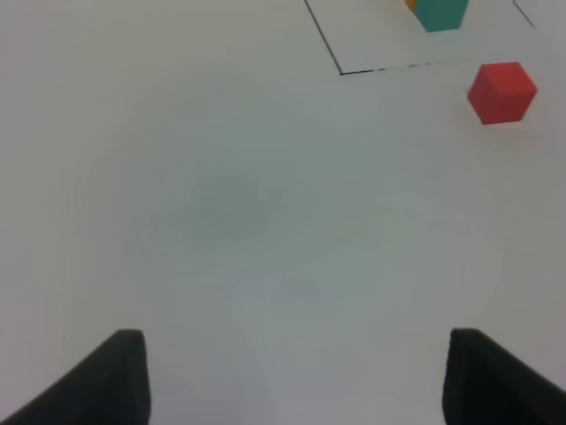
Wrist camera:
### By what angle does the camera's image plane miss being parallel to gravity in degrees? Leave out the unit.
53

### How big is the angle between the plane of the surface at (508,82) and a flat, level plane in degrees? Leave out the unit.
2

